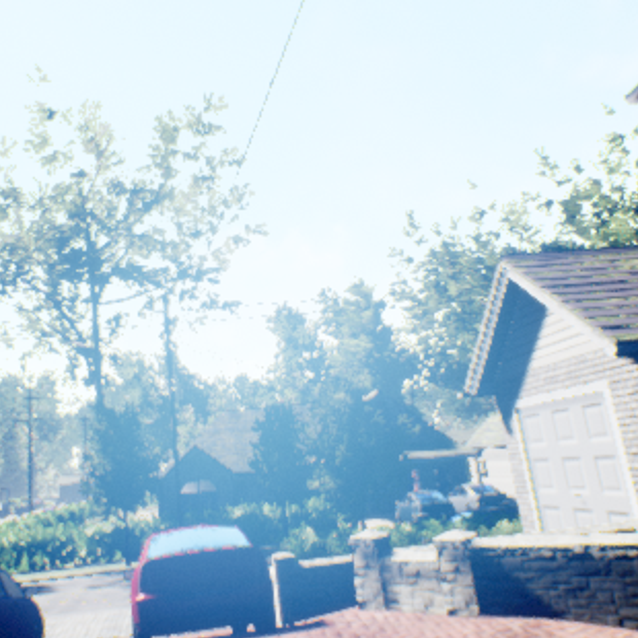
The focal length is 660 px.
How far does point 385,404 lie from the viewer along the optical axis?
150ft

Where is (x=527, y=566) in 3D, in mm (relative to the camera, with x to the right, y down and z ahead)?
(2322, 2813, 8101)

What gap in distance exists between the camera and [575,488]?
44.0 ft

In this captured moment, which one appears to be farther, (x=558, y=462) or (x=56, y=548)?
(x=56, y=548)

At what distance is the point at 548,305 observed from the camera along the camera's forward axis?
41.1 ft

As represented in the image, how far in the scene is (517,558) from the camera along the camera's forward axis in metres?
8.16

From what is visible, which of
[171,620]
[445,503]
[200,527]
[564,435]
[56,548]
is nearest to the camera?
[171,620]

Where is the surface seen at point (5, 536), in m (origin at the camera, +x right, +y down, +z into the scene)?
(-14.78, 10.12, 29.95)

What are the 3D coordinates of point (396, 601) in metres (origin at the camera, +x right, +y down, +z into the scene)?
(0.93, 3.65, 9.01)

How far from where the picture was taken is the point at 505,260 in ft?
45.1

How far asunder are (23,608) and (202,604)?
4.59m

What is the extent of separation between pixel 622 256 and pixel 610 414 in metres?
3.73

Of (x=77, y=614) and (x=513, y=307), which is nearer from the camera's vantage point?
(x=513, y=307)

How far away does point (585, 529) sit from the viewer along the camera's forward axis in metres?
10.2

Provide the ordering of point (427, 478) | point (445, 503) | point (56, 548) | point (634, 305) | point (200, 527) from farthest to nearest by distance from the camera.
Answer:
point (427, 478), point (445, 503), point (56, 548), point (634, 305), point (200, 527)

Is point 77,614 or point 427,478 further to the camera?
point 427,478

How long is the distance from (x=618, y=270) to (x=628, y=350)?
10.9ft

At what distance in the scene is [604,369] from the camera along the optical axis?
12077 millimetres

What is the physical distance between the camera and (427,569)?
872 cm

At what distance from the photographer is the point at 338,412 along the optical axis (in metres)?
21.3

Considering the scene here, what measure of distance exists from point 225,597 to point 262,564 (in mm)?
666

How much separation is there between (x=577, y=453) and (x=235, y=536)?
6.97 meters

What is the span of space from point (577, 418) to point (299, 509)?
2237cm
